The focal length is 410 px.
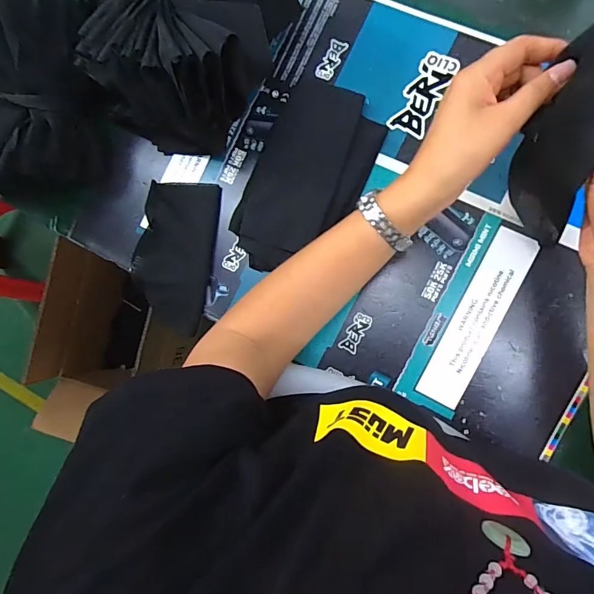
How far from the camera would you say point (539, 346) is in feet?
1.28

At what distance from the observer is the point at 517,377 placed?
15.39 inches

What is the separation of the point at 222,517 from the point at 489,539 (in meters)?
0.13

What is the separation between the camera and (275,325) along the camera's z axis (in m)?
0.35

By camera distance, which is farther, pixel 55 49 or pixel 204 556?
pixel 55 49

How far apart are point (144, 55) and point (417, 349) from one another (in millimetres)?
355

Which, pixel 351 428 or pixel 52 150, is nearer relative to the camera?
pixel 351 428

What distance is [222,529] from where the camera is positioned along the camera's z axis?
175 mm

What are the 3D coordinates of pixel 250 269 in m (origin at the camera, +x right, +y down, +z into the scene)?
(-0.051, -0.030, 0.440)

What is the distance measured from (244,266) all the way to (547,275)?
0.30 m

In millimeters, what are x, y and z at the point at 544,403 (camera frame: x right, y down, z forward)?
(235, 101, 387)

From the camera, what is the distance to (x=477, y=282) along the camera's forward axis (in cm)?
39.9

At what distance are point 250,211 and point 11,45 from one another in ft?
0.83

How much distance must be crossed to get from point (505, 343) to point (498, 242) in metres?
0.10

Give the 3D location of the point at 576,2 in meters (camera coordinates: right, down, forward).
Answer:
(0.274, -0.288, 0.399)

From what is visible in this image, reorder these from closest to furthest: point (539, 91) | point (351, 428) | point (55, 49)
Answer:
point (351, 428), point (539, 91), point (55, 49)

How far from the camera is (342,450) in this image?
0.23 m

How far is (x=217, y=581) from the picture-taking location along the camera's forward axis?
158mm

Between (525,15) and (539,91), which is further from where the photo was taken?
(525,15)

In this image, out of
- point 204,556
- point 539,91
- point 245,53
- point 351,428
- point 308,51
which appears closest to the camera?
point 204,556

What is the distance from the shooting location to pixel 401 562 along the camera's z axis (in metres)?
0.17

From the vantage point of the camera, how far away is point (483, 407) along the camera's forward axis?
1.285 feet

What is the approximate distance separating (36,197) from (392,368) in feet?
1.37
